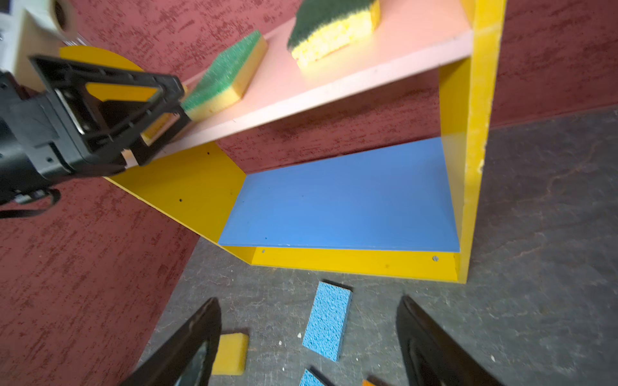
**Question:** Which horizontal direction in the frame leads the thick yellow sponge @ <220, 90> to the blue board @ <368, 200>?
**Answer:** right

**Question:** If someone dragged the blue board @ <368, 200> to the thick yellow sponge @ <220, 90>, would that drag bring the object closer to the camera or farther from it?
**Answer:** closer

**Question:** Which direction in the image, down or up, should the thick yellow sponge @ <220, 90> be moved toward the blue board @ <368, 200>?
**Answer:** down

